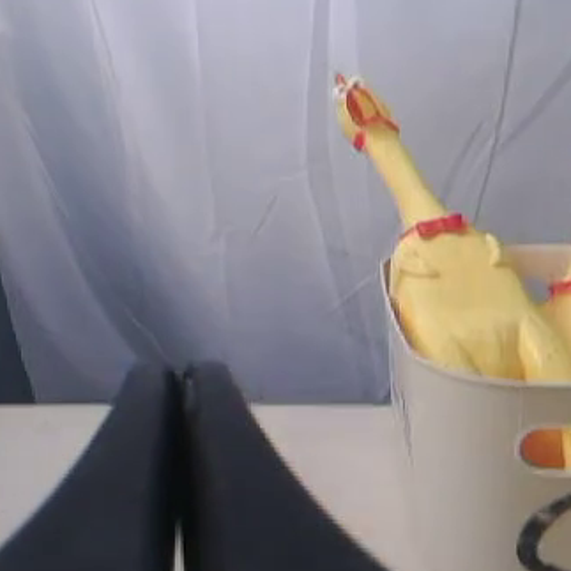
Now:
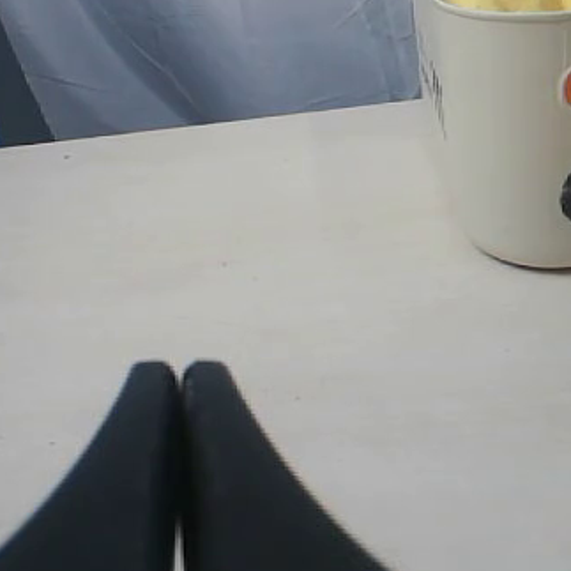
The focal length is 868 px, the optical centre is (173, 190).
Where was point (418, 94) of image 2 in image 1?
[388, 399]
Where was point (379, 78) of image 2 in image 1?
[351, 374]
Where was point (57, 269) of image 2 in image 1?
hidden
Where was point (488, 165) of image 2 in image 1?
[452, 506]
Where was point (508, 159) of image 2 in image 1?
[470, 504]
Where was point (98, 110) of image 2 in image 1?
[78, 366]
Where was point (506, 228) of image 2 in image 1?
out of view
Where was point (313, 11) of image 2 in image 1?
[294, 304]
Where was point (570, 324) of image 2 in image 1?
out of view
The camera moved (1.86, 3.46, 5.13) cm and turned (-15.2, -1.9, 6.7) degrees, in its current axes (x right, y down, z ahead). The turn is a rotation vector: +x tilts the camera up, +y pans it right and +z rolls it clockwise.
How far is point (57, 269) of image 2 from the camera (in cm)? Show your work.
Match in image 1: hidden, so can't triangulate
Depth by eye ≈ 54.4 cm
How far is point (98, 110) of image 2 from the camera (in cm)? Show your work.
Match in image 1: (78, 366)
Lens distortion: small
Without the rotation = (78, 366) rotated by (15.2, 1.9, -6.7) degrees = (116, 142)
Disparity in y = 142 - 110 = 32 px
Pixels from centre = 142 - 190 = -48 px
Depth = (focal length * move down - pixels from centre * move ahead) / disparity = (868 * 3.46 - (-48) * 5.13) / 32 = (3003.28 - (-246.24)) / 32 = 3249.52 / 32 = 101.5 cm
